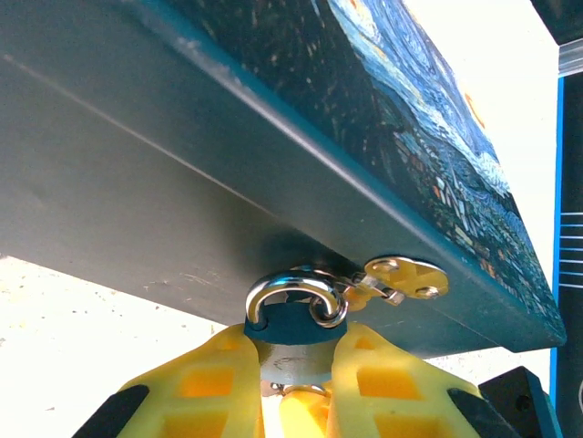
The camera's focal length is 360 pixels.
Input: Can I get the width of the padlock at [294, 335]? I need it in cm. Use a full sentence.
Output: A gripper closing on the padlock at [294, 335] needs an opening of about 2.5 cm.
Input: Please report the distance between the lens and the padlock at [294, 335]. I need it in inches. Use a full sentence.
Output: The padlock at [294, 335] is at a depth of 3.3 in.
